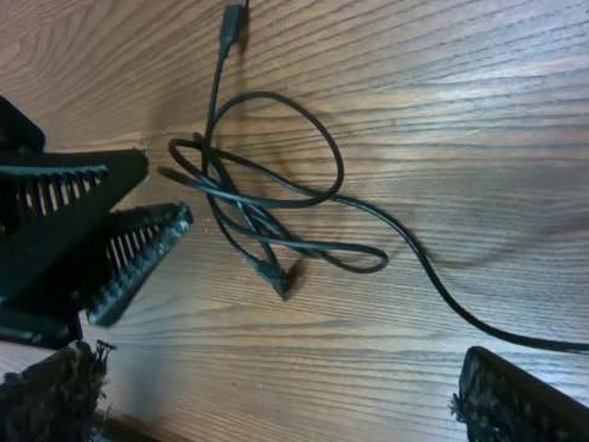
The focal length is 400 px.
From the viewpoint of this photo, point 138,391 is 19in away.
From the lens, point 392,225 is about 10in away.
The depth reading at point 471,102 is 9in.
